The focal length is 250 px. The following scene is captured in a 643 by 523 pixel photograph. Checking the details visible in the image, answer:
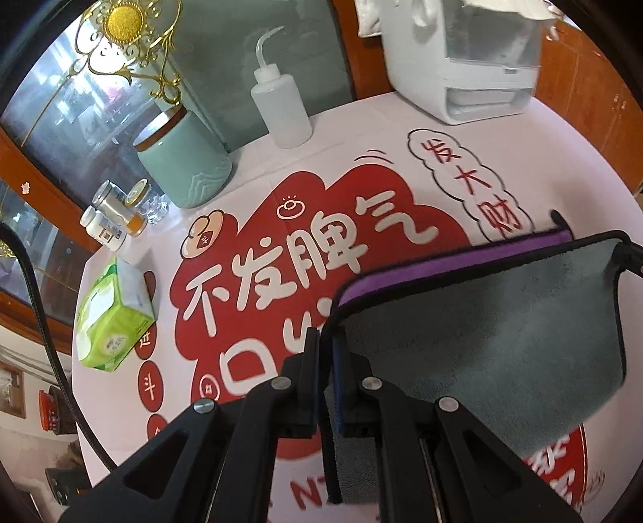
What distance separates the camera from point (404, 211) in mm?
240

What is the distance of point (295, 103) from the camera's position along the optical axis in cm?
28.2

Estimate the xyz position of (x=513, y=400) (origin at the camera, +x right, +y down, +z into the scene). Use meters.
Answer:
(0.152, 0.100, 0.130)

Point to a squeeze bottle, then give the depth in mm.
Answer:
[281, 108], 278 mm

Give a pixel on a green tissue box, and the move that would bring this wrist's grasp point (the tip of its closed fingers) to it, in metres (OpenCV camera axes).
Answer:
(113, 317), offset (-0.238, 0.017, 0.077)

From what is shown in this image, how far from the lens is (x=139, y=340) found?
258mm

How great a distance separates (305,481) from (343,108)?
1.651 feet

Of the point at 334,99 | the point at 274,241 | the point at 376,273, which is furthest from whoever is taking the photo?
the point at 334,99

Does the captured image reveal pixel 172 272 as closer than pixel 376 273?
No

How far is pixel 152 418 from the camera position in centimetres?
20.6

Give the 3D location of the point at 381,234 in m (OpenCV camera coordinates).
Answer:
(0.061, -0.037, 0.236)

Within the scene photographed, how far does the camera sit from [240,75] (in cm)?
29.8

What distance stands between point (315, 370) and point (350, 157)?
0.281 m

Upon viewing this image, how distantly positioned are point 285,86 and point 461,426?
36.1 cm

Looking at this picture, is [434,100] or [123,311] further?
[434,100]

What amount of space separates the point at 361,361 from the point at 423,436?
39mm

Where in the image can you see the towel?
(482,334)

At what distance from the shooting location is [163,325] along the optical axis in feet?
0.841

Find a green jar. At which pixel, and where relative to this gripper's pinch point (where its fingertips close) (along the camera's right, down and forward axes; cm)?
(187, 161), offset (-17.2, -18.0, 13.4)

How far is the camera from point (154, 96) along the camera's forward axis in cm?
25.3

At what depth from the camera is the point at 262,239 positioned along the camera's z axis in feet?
0.885
